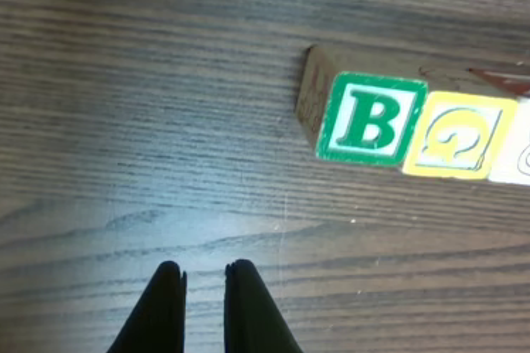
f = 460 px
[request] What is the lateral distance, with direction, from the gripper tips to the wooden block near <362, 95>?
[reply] 50 mm to the right
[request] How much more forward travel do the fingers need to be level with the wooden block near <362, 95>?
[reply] 58 mm
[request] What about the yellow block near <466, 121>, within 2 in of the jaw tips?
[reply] no
